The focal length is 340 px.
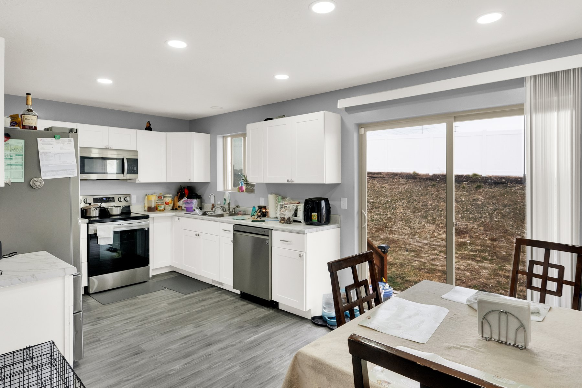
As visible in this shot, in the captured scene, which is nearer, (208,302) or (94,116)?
(208,302)

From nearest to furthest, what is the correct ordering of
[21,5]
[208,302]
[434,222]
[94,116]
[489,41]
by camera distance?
[21,5] → [489,41] → [434,222] → [208,302] → [94,116]

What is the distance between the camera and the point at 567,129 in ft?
8.22

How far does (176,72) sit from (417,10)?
220cm

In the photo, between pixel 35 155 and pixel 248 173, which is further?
pixel 248 173

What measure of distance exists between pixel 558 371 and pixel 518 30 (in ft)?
7.04

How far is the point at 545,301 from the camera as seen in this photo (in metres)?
2.44

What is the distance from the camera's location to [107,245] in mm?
4320

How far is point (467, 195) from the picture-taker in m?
3.14

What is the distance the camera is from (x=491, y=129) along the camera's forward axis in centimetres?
300

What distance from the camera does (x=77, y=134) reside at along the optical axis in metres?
2.48

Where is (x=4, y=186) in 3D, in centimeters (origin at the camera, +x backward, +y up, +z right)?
(-209, 5, -182)

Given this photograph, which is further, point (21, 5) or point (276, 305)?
point (276, 305)

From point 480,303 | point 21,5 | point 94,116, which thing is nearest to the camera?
point 480,303

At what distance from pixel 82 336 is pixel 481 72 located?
12.7ft

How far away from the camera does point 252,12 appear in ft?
6.73

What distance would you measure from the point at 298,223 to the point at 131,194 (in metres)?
2.89

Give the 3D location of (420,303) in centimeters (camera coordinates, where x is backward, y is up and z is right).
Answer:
(-189, -59, 70)

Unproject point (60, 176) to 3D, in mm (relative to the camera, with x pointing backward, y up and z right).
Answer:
(-2319, 123, -1618)

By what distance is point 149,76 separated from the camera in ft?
10.8

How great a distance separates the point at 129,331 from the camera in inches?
125

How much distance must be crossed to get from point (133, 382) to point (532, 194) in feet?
10.6

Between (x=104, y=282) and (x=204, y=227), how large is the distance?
1.42 m
